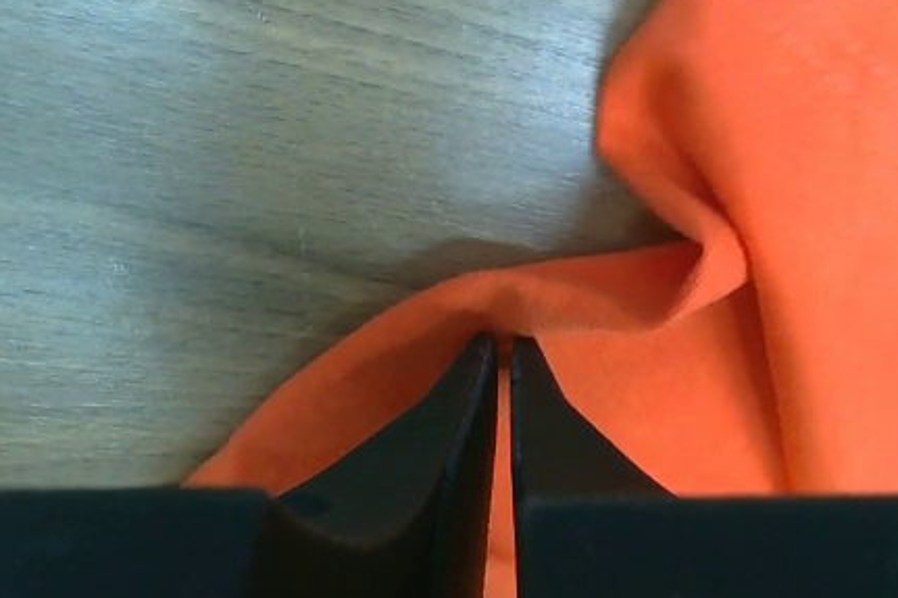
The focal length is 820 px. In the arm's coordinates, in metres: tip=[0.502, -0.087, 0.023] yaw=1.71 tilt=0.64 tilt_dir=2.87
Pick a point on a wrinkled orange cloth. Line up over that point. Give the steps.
Wrinkled orange cloth: pixel (874, 317)
Going straight down, the gripper lands at: (493, 341)
Error right in the picture ≈ 0.073 m
Error up in the picture ≈ 0.002 m
Picture right, in the arm's axes = (cos(yaw), sin(yaw)) = (cos(1.71), sin(1.71)) = (-0.139, 0.990)
Picture up, in the arm's axes = (-sin(yaw), cos(yaw)) = (-0.990, -0.139)
Move = error right * picture right + error up * picture up = 0.073 * (-0.139, 0.990) + 0.002 * (-0.990, -0.139) = (-0.012, 0.072) m
New position = tip + move = (0.502, -0.087) + (-0.012, 0.072) = (0.490, -0.015) m
Distance to move = sqrt((-0.012)^2 + 0.072^2) = 0.073 m
Lined up before moving (within 0.02 m)? 0.073 >= 0.02, so no
